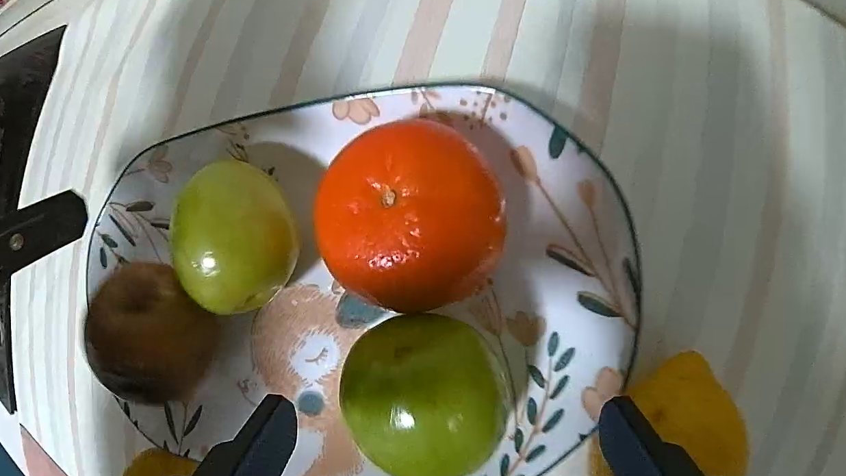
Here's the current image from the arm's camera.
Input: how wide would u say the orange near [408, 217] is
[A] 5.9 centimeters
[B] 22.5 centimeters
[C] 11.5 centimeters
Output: A
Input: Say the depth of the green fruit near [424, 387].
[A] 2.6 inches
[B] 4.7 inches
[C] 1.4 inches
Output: B
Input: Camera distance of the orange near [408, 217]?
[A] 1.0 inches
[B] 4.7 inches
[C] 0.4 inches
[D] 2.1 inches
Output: B
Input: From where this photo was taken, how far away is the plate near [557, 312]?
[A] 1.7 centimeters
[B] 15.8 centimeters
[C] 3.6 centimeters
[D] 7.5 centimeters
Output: B
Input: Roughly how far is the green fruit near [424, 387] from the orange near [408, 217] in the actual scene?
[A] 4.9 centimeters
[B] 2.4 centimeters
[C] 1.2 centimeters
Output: A
